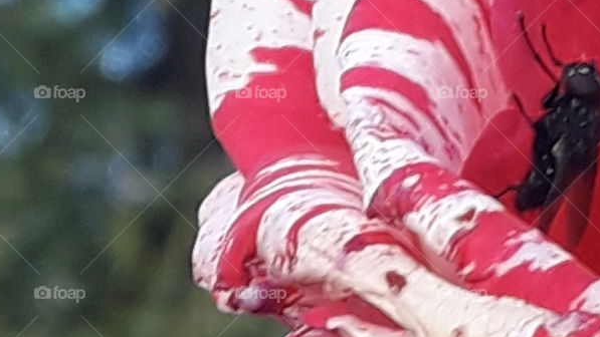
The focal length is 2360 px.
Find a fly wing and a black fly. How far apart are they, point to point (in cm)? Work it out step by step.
Fly wing: pixel (572, 176), depth ≈ 13.6 cm
Black fly: pixel (565, 142), depth ≈ 13.5 cm
Gap across the image ≈ 0.2 cm
Depth gap = 13.6 - 13.5 = 0.1 cm
Distance = √(gap across the image² + depth gap²) = √(0.2² + 0.1²) = 0.2 cm
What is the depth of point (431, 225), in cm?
11.8
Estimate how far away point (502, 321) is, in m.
0.113
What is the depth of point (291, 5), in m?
0.152
